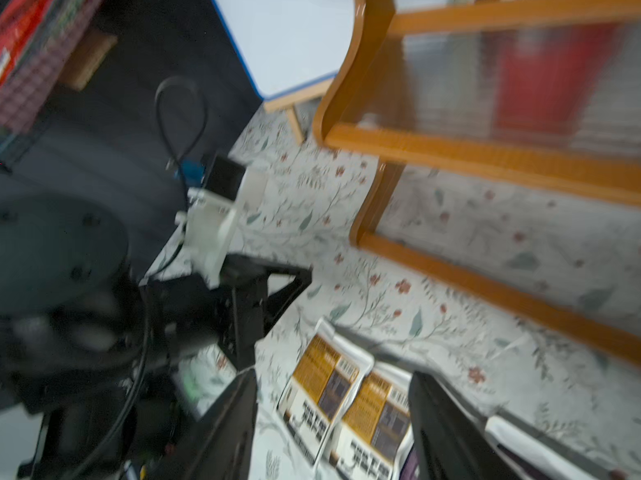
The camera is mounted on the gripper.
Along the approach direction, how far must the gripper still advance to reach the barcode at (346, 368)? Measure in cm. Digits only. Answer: 15.3
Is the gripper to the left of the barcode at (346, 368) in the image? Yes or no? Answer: yes
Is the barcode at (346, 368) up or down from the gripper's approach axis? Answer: down
